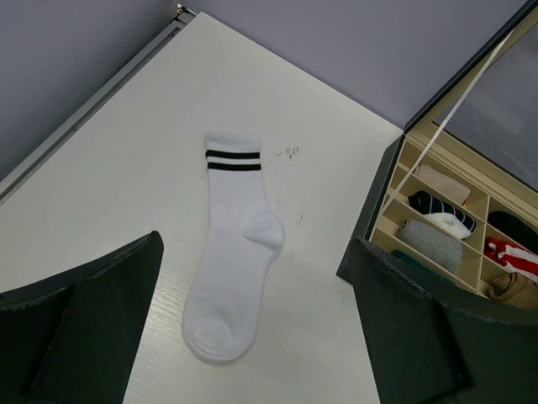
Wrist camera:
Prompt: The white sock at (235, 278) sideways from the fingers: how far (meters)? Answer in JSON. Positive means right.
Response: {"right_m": -0.032}

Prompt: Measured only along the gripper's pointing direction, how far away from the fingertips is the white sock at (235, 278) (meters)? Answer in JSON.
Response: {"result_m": 0.093}

